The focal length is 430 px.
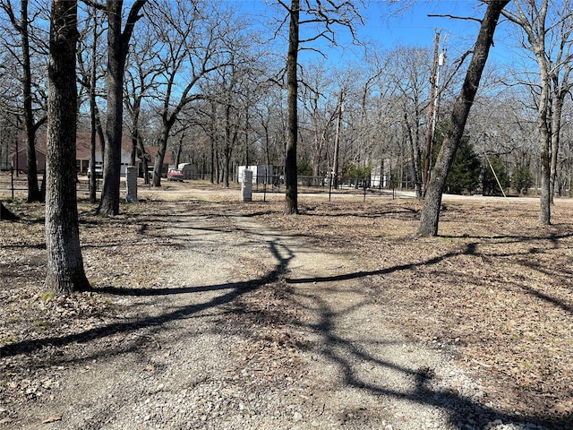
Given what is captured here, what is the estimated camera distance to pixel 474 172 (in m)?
32.7

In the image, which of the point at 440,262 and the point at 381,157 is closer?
the point at 440,262

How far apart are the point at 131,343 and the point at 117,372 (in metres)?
0.55

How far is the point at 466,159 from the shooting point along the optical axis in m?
32.1

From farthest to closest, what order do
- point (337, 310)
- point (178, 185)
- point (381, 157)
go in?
point (381, 157) > point (178, 185) > point (337, 310)

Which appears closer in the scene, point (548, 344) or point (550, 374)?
point (550, 374)

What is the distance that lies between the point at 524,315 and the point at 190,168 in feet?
224

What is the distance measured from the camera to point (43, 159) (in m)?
71.3

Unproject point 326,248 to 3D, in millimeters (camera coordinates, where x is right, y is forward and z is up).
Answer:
(823, 8828, -694)

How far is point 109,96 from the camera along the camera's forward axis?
1213 centimetres

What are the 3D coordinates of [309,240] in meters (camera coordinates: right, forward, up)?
(0.52, 9.76, -0.58)

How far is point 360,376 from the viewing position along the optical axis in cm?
345

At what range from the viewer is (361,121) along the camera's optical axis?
47.5m

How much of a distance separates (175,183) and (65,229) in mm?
38949

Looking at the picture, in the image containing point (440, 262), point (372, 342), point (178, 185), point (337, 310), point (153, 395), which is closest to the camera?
point (153, 395)

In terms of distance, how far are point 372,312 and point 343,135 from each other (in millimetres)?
49954

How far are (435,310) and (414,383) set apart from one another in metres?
1.98

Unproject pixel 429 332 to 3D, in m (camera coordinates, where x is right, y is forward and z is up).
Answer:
(1.49, 4.45, -1.23)

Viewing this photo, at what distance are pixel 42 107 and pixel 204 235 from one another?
1168cm

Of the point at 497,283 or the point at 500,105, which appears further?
the point at 500,105

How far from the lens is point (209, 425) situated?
109 inches

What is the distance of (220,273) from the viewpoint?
21.2ft

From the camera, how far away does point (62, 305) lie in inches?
185
